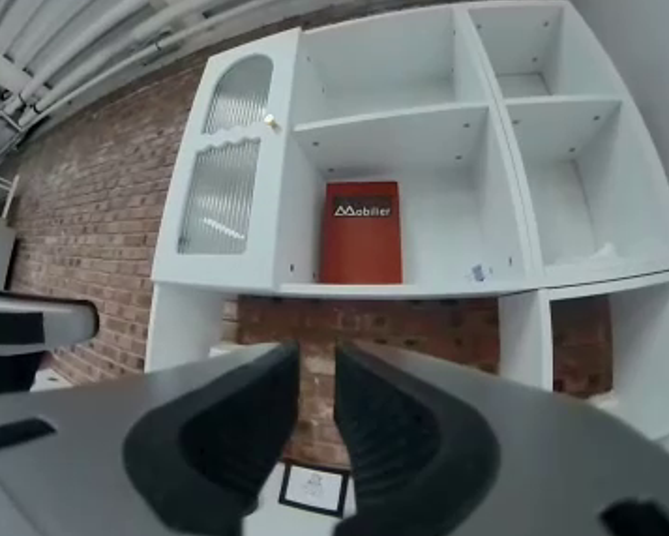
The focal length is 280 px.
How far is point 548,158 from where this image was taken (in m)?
0.571

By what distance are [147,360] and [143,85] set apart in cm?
168.8

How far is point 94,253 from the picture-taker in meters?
1.108

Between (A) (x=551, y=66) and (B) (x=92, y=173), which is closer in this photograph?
(A) (x=551, y=66)

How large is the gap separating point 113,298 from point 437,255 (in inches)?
48.33

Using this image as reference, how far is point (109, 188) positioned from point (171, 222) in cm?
103.5

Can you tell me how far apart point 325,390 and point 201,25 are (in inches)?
64.96

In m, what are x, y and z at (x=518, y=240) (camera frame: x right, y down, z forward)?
(0.281, -0.031, 0.396)

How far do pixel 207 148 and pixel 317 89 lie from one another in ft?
1.138

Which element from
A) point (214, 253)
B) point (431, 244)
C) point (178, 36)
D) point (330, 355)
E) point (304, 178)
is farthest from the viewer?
point (178, 36)

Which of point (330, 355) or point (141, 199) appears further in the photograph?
point (141, 199)

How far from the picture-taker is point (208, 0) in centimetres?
85.2

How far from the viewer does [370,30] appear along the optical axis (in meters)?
0.544

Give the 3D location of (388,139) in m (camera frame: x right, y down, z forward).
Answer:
(0.117, -0.264, 0.544)

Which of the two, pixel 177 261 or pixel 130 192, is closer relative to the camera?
pixel 177 261

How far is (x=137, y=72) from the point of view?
1.306 meters

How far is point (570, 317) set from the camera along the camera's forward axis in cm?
59.7

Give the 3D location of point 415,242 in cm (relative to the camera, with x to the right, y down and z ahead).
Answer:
(19.0, -5.6, 65.9)

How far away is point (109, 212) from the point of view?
1.120 meters

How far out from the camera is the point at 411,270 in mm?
653

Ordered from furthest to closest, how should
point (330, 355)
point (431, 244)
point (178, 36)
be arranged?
point (178, 36), point (330, 355), point (431, 244)

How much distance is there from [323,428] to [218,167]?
69.2 cm

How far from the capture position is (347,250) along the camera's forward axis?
0.622 metres
